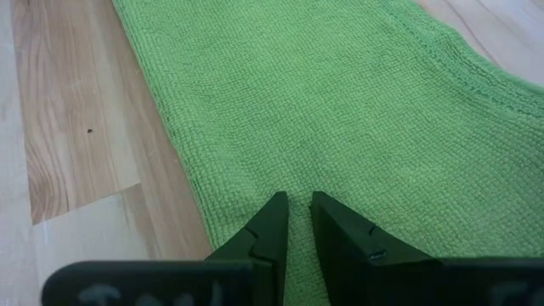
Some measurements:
| lateral correction for the green cloth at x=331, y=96 | Right. |
| Fingers up or down in cam image for the green cloth | Up. |
| depth to the green cloth | 13 centimeters. |
